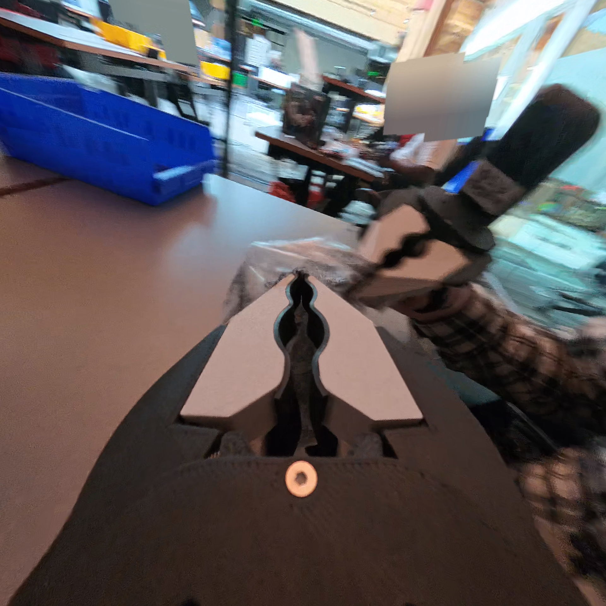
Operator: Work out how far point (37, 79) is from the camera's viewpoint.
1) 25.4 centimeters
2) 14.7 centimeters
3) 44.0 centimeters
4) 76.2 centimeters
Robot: 3)
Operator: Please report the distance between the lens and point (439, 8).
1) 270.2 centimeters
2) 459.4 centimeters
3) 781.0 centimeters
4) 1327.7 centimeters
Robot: 1)
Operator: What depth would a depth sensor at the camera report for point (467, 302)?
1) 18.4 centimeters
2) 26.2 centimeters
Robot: 2)
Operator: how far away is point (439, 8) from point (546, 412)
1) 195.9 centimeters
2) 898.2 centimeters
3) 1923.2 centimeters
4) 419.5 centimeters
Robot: 4)
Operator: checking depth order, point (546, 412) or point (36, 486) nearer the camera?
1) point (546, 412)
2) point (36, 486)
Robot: 2)
